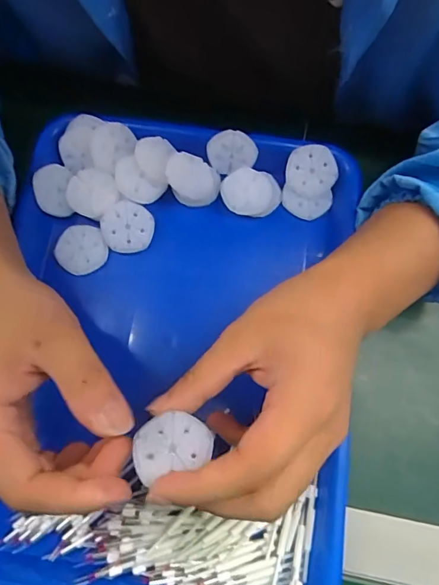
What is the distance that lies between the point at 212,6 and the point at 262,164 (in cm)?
11.2

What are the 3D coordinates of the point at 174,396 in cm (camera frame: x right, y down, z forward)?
(-2.4, 5.4, 24.2)

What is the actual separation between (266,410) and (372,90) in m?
0.245

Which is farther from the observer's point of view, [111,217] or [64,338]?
[111,217]

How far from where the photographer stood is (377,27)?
24.9cm

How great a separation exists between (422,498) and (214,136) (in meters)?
0.297

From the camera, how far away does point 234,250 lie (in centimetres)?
37.7

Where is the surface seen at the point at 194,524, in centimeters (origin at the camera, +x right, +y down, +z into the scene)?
(-1.5, 14.5, 29.1)

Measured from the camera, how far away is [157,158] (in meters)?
0.350

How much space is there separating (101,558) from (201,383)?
0.457ft

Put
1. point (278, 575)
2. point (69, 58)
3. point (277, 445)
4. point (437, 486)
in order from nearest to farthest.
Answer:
point (277, 445) < point (278, 575) < point (437, 486) < point (69, 58)

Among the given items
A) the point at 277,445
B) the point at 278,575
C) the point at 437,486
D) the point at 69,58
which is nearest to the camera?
the point at 277,445

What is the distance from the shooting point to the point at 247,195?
353 millimetres

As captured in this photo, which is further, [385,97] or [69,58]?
[69,58]

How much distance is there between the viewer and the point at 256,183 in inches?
14.10

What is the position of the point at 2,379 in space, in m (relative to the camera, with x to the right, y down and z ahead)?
(-0.104, 0.042, 0.223)

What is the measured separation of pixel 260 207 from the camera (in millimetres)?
354

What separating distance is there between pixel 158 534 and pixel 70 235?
0.217 meters

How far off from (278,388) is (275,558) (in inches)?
5.45

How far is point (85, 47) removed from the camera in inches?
14.06

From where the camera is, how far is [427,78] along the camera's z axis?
30.0 centimetres

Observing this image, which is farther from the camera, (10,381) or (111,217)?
(111,217)

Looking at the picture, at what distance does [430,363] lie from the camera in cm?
34.6
